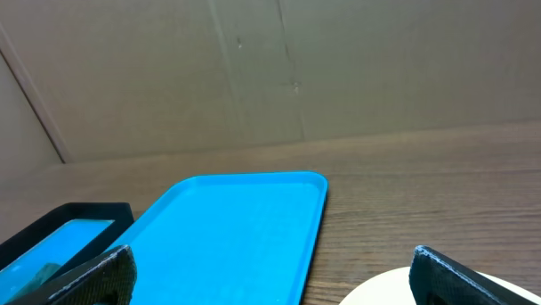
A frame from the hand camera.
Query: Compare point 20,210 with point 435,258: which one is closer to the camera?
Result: Point 435,258
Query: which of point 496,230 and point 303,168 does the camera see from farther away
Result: Point 303,168
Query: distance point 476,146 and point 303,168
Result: Approximately 28.3 centimeters
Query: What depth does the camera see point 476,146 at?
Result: Approximately 46.1 centimeters
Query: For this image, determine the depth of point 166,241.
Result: Approximately 42.1 centimeters
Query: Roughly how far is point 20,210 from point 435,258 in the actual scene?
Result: Approximately 86.4 centimeters
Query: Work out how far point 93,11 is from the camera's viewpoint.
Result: Approximately 66.5 centimeters
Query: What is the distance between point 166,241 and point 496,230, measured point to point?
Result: Approximately 41.4 centimeters
